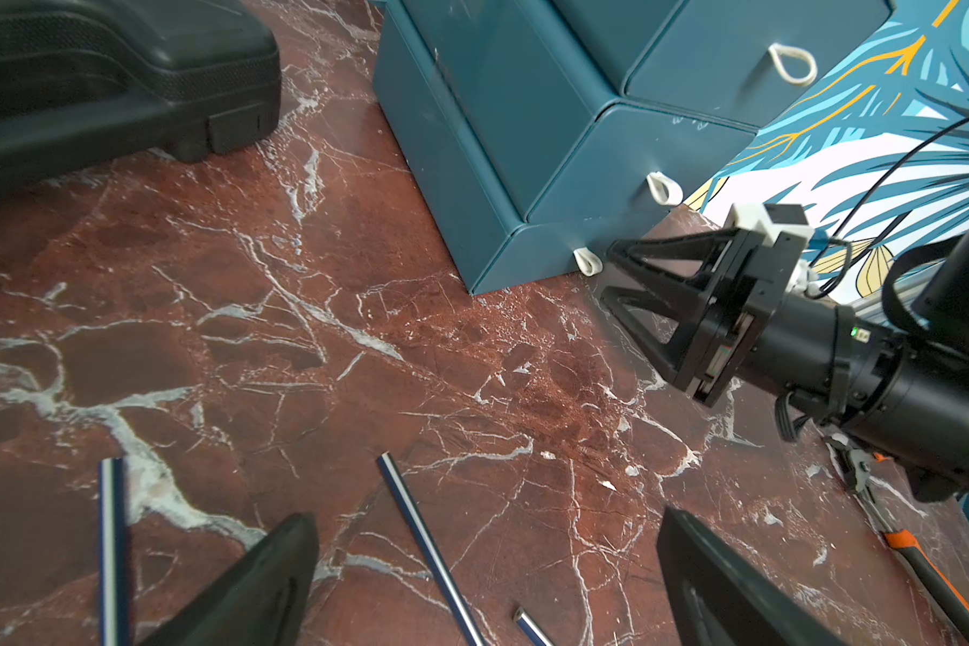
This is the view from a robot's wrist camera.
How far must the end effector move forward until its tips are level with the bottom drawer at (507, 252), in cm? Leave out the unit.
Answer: 15.9
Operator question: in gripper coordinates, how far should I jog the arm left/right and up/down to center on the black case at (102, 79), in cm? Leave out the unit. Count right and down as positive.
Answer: (-18.9, -10.7)
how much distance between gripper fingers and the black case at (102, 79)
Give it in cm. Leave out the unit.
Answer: 26.1
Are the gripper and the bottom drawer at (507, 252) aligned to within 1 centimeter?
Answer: no
